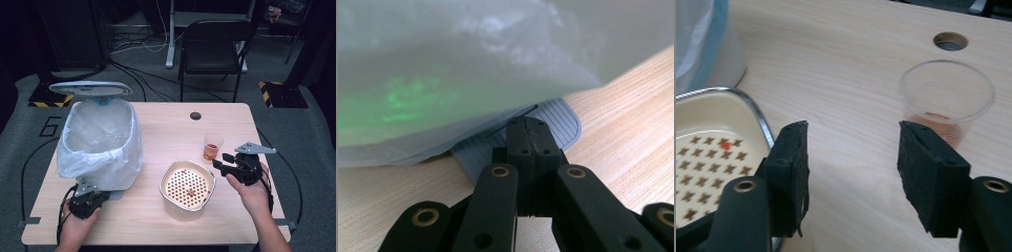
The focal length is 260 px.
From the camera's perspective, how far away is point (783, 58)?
0.408 metres

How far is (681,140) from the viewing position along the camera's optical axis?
182mm

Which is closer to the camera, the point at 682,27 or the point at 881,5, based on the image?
the point at 682,27

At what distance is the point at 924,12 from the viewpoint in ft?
1.500

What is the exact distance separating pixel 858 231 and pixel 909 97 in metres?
0.130

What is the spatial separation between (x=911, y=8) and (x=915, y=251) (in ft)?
1.334

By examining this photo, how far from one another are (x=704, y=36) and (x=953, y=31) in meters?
0.355

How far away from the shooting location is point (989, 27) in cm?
41.7

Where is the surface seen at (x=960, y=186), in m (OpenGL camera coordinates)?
(0.032, -0.017, -0.074)

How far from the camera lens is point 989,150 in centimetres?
28.1

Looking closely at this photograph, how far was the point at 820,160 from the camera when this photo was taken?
287 mm

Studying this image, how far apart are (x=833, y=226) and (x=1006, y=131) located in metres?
0.214

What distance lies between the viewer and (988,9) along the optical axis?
0.992 meters

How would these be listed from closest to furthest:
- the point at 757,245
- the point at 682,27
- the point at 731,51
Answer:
the point at 757,245 < the point at 682,27 < the point at 731,51

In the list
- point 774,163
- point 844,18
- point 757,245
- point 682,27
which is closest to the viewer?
point 757,245

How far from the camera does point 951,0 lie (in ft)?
5.470

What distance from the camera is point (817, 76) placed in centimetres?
37.5

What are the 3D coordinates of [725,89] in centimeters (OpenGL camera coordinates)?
(-8.2, 2.5, -17.6)

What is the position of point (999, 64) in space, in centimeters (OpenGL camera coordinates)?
(21.0, 8.3, -36.2)

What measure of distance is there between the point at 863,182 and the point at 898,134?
0.072 m

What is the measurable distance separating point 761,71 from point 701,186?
26.1cm

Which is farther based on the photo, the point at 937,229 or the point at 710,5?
the point at 710,5
